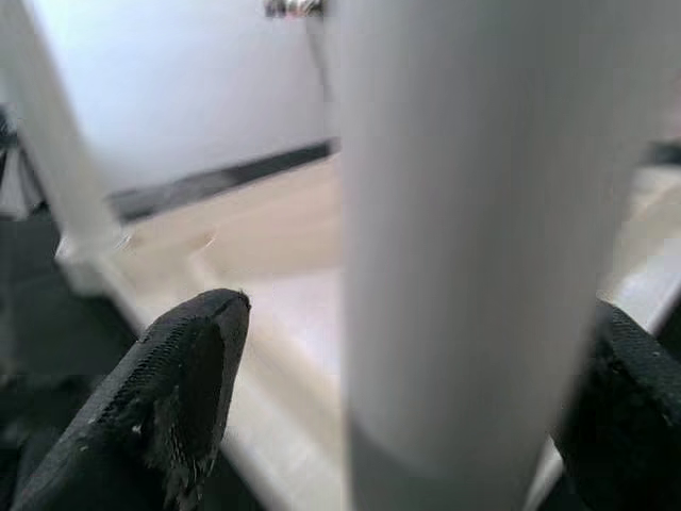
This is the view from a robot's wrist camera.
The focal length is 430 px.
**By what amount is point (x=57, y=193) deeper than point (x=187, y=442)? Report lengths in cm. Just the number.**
28.9

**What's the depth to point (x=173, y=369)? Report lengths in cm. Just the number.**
6.6

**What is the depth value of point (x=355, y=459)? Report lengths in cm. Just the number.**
7.8

